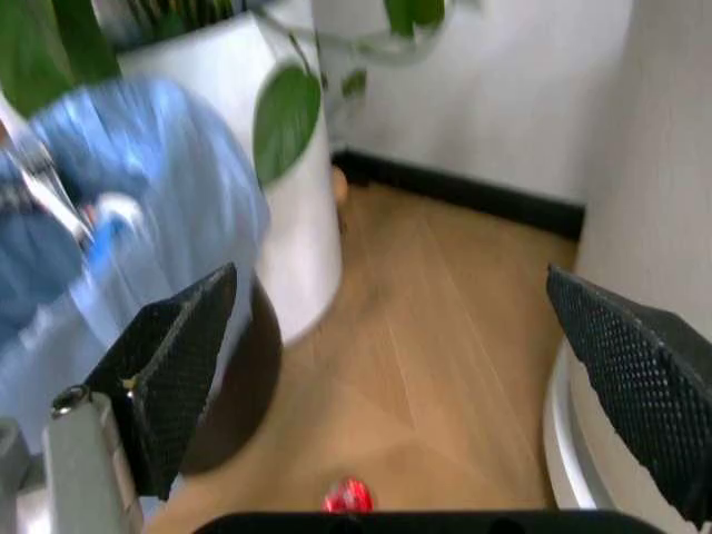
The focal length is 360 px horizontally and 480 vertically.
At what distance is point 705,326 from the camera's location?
0.197m

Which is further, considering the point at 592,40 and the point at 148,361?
the point at 592,40

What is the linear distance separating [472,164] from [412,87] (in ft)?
0.601

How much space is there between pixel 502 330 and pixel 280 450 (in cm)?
39.7

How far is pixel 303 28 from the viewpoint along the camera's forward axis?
484 millimetres

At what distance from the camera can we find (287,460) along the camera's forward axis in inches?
21.38

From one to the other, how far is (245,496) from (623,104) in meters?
0.552

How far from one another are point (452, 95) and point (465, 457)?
0.532 metres

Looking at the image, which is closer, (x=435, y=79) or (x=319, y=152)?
(x=319, y=152)

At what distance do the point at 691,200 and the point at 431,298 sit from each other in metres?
0.505

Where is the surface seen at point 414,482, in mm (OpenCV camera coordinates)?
(84, 220, 495)

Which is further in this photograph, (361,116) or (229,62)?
(361,116)

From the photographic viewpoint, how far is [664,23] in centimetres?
20.2

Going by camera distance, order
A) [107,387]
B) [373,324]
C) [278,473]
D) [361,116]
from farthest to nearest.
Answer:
[361,116], [373,324], [278,473], [107,387]

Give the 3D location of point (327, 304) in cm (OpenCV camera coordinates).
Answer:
(-5.1, 5.1, 71.0)

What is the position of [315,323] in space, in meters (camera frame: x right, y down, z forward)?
(-0.074, 0.077, 0.700)

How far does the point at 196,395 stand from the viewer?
93 mm

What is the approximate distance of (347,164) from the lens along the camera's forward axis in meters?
0.989

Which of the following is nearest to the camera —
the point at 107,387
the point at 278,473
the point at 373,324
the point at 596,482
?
the point at 107,387

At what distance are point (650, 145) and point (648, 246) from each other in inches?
1.87

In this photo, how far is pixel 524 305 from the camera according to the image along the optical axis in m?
0.645

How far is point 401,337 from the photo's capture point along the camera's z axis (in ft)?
2.121

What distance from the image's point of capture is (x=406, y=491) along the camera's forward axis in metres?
0.490
